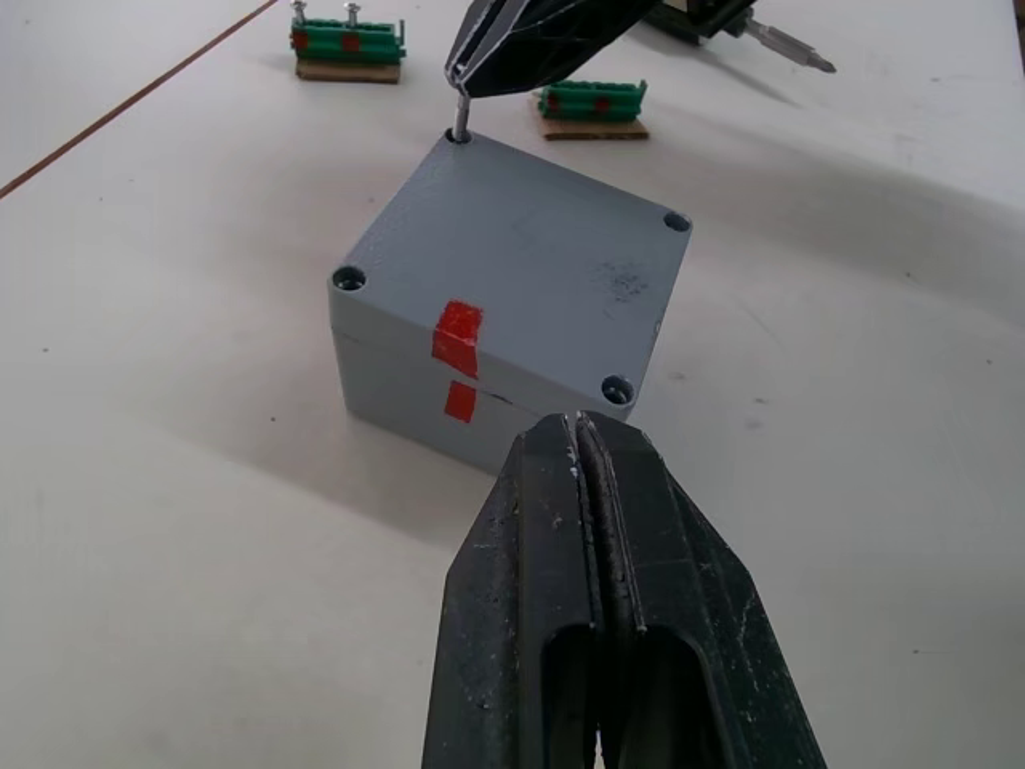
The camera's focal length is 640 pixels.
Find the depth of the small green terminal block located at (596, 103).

28.0 cm

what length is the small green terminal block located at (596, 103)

4.8 cm

